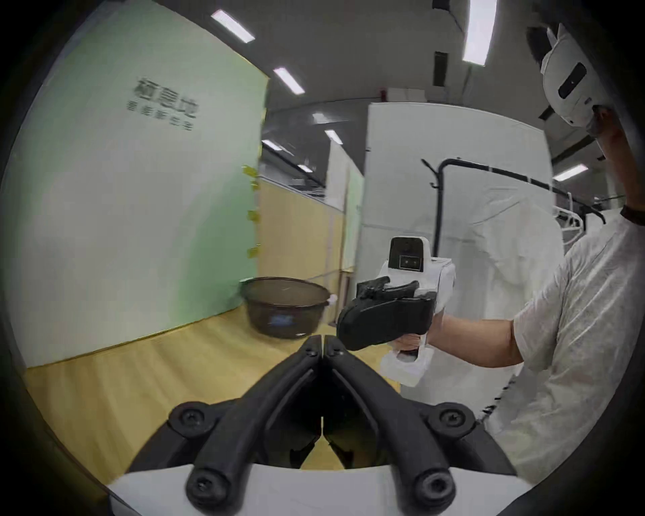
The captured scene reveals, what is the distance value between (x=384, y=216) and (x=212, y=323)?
93.5cm

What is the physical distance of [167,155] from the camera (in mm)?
458

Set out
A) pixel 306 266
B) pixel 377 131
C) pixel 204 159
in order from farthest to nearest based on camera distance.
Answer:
pixel 306 266, pixel 377 131, pixel 204 159

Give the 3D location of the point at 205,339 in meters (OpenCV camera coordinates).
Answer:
(-0.389, 0.268, 0.521)

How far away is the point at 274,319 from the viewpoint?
0.570 m

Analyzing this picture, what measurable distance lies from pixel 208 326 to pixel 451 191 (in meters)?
1.219

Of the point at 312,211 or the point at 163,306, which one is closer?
the point at 163,306

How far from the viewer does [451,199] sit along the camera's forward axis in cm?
77.2

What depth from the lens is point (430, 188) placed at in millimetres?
825

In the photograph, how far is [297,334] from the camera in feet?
2.058

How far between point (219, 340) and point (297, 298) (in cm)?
38.9

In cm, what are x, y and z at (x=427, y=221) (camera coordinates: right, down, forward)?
(52.2, -18.6, 85.3)

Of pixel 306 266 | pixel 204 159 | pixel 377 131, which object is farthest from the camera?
pixel 306 266

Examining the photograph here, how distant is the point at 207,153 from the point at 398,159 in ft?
3.002

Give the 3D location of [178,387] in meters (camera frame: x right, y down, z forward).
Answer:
(-0.336, 0.300, 0.295)

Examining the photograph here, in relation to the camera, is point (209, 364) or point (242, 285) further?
point (242, 285)

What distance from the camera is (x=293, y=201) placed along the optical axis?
123.0 centimetres

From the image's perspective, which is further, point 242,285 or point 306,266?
point 306,266

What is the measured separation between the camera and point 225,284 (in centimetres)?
78.4

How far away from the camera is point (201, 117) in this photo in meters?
0.535

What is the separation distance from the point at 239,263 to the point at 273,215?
1.187 ft

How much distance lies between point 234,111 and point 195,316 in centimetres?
94.7

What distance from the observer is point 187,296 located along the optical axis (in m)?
0.603
